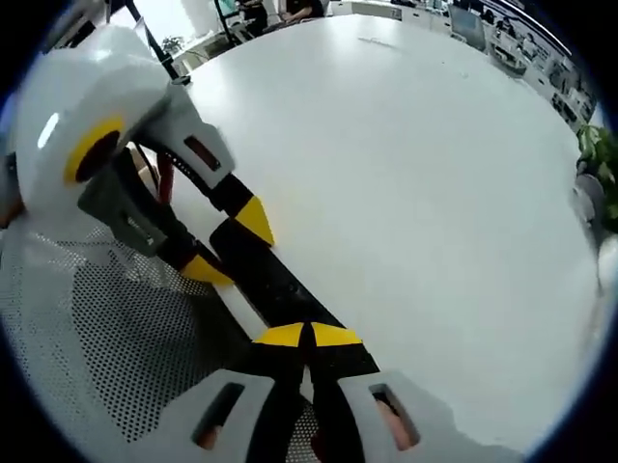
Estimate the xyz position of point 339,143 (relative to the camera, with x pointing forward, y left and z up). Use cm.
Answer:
(20.4, -3.4, 9.6)

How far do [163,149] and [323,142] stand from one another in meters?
0.16

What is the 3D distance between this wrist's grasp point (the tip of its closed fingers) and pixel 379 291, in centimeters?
4.7

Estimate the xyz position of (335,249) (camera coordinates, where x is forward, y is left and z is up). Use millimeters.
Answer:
(162, -22, -14)

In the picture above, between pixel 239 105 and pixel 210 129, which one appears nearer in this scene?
pixel 210 129

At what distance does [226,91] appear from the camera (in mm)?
318

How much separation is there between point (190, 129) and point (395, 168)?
0.581 ft

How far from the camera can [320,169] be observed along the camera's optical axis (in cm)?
19.4

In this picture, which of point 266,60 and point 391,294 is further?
point 266,60

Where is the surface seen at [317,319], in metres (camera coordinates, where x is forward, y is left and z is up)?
(0.135, -0.007, -0.062)

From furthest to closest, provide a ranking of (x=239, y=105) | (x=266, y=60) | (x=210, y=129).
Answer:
(x=266, y=60), (x=239, y=105), (x=210, y=129)

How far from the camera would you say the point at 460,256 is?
0.455 ft

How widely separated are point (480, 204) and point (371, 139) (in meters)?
0.14

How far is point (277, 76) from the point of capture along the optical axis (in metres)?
0.30

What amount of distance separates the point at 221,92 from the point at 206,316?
413 millimetres

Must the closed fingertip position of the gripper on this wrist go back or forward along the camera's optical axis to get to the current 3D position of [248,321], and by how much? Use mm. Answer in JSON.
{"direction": "forward", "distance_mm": 22}

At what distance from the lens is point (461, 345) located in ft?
0.36

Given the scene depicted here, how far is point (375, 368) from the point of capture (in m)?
0.06

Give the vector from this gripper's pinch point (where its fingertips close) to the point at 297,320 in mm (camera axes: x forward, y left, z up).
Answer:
(9, 18, -8)

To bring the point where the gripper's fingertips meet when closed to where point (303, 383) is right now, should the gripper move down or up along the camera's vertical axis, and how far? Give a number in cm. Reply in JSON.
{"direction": "down", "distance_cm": 5.8}

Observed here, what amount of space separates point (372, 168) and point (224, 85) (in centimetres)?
39.1

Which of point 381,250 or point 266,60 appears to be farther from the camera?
point 266,60

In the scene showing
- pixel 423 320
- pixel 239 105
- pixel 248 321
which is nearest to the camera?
pixel 423 320

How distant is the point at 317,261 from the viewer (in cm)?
16.1

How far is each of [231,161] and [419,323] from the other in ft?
0.58

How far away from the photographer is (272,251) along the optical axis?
17.1 centimetres

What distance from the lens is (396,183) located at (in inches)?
6.85
